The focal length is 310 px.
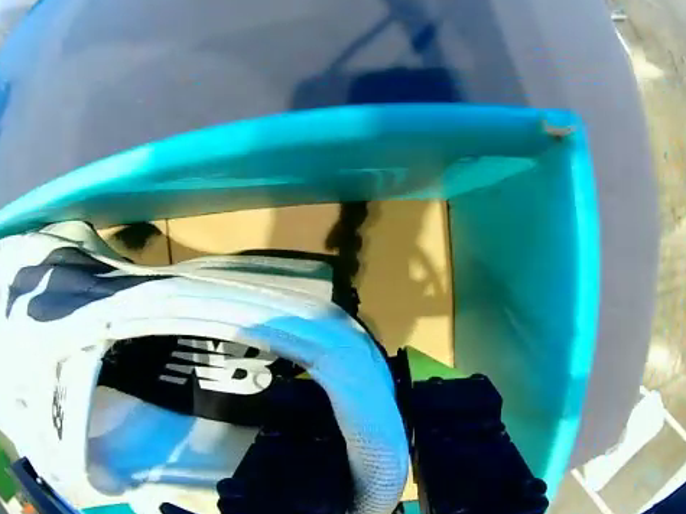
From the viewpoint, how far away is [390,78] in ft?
0.62

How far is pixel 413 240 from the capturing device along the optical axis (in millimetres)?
197

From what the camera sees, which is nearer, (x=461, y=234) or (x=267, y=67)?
(x=461, y=234)

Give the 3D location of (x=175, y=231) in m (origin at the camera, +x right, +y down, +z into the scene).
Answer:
(-0.132, -0.017, 0.213)

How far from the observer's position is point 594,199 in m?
0.06

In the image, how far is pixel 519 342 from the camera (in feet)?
0.33

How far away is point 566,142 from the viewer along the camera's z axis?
0.191 feet

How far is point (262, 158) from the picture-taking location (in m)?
0.07

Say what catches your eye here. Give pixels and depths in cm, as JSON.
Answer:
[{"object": "white shoe", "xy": [213, 311], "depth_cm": 7.7}]

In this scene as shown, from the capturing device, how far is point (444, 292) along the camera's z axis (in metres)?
0.20

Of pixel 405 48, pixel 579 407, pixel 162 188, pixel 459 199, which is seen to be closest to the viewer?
pixel 579 407

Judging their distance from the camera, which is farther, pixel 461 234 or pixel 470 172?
pixel 461 234

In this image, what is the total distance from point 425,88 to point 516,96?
0.07 m

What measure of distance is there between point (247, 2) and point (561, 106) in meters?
0.29

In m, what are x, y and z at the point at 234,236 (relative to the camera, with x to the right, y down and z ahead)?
(-0.078, -0.014, 0.208)

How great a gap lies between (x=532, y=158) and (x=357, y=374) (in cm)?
8.0

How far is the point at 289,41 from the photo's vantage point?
0.635ft

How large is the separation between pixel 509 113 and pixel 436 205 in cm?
13.6
